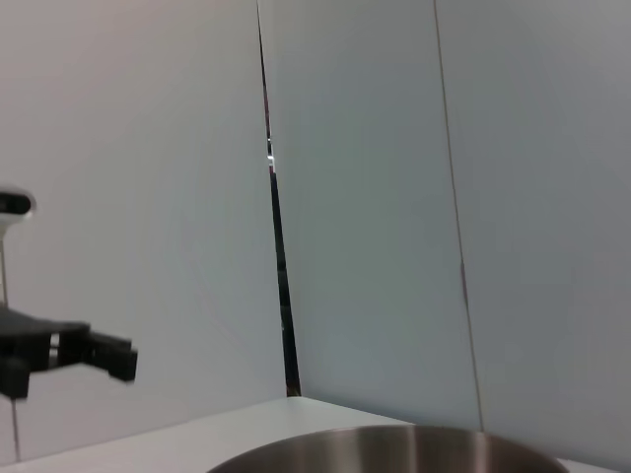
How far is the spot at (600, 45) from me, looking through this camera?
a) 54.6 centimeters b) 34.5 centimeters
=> a
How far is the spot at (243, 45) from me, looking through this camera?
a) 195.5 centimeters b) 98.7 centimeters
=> b
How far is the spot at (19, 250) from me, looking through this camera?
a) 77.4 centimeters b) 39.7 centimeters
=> a
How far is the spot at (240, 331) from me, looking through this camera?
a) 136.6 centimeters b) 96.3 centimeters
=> b
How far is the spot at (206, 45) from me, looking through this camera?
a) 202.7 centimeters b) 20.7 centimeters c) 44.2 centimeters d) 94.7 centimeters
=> d
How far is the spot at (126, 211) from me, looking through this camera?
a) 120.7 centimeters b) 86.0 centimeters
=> b
